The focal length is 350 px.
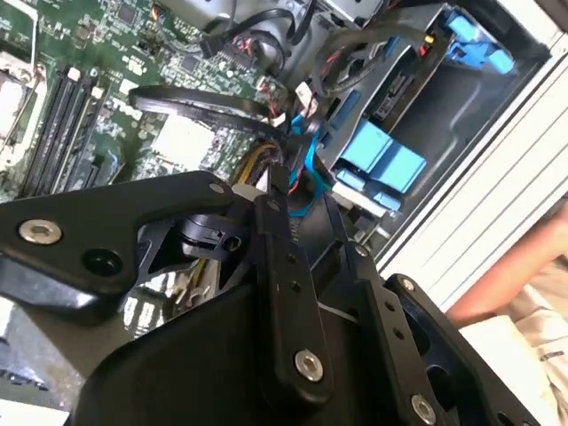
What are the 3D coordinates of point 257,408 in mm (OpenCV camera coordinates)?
(-4, 34, 61)

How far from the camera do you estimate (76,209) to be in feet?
0.242

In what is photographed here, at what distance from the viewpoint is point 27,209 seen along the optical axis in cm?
6.8

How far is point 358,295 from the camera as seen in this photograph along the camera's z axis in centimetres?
9.6

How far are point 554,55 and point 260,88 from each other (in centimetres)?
21.4

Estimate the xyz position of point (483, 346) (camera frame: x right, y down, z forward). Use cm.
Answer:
(36.2, 24.3, 62.8)

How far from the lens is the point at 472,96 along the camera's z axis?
9.56 inches

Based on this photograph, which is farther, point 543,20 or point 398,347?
point 543,20

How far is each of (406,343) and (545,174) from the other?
0.467 meters

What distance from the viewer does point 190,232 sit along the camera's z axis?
0.100m

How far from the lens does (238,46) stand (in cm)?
30.0

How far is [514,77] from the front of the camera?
0.698 feet

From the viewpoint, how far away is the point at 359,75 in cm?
21.7

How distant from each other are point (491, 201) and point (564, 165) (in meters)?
0.098

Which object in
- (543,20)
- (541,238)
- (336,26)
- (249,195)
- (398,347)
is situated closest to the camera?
(398,347)

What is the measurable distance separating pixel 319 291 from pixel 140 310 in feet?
1.097

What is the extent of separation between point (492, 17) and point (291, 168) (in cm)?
15.6

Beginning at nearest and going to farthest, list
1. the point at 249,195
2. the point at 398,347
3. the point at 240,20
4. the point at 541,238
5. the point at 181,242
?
the point at 398,347 < the point at 181,242 < the point at 249,195 < the point at 240,20 < the point at 541,238

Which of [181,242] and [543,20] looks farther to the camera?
[543,20]

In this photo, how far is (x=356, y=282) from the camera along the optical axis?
0.329 feet

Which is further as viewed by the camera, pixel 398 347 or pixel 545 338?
pixel 545 338

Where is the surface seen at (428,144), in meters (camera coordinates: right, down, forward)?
(0.108, -0.051, 0.260)

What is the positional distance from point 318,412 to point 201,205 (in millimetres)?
60
